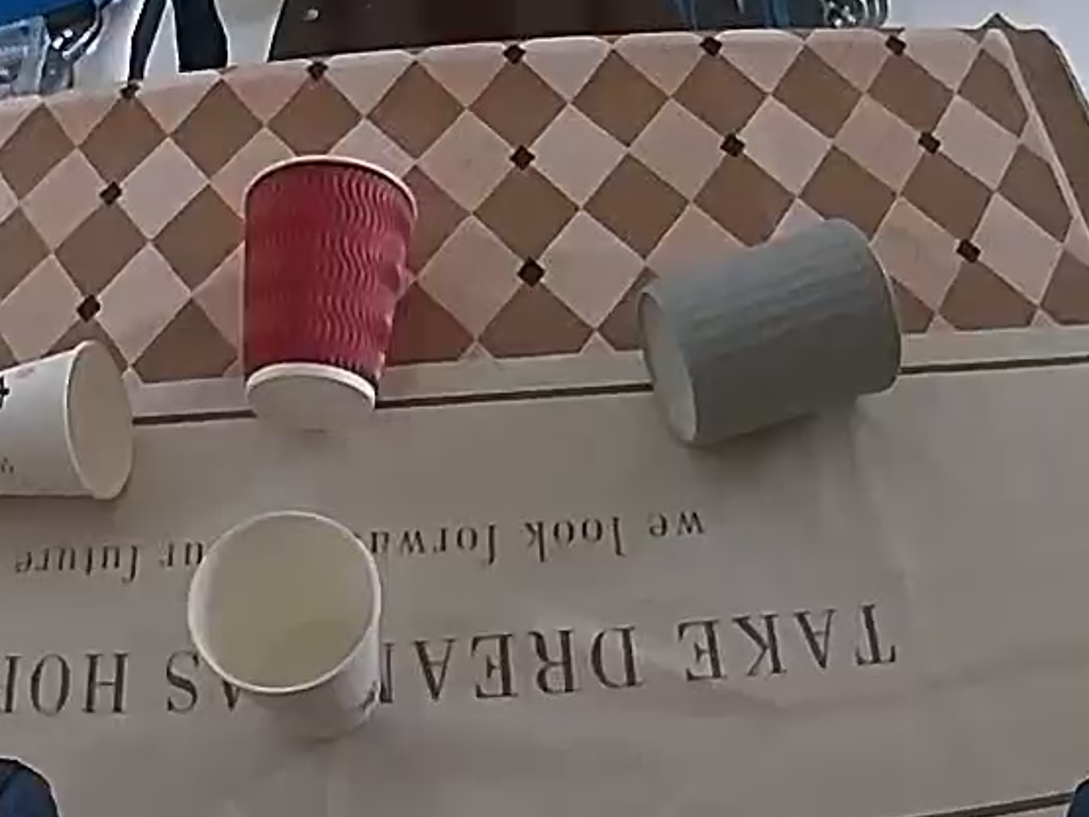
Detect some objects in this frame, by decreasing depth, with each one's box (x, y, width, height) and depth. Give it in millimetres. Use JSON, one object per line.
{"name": "red paper cup", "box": [243, 155, 173, 275], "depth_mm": 554}
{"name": "gray ribbed cup", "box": [642, 222, 259, 224], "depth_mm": 531}
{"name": "white paper cup", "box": [186, 511, 195, 227], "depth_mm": 479}

